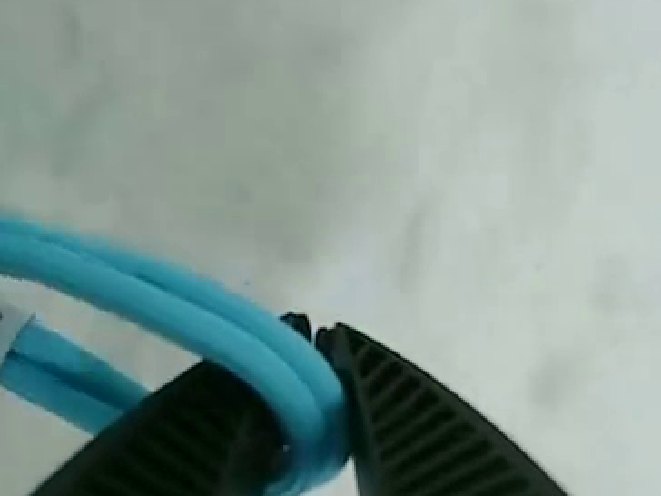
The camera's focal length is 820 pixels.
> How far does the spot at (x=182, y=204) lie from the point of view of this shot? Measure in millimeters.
About 154 millimeters
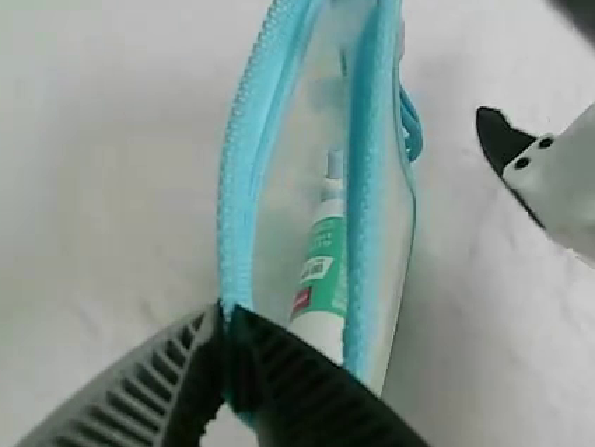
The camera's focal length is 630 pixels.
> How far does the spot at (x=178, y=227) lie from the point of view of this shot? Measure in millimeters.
About 341 millimeters
